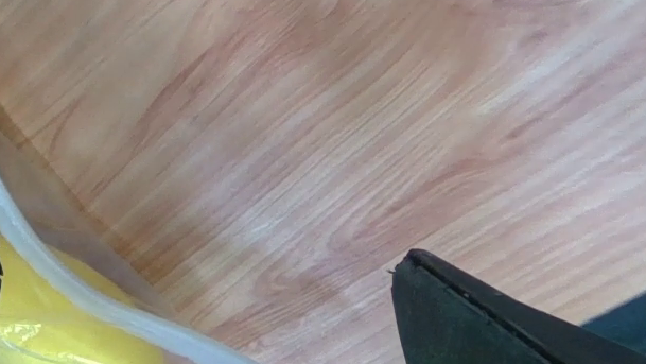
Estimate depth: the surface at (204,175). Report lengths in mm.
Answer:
283 millimetres
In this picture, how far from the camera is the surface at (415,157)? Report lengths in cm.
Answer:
27.0 centimetres
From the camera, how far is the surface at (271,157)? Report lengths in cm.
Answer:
27.8 centimetres
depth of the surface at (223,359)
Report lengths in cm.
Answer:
28.2 centimetres
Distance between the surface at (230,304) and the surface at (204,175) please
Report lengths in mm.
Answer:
58 millimetres
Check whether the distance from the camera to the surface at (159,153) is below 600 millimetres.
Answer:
Yes
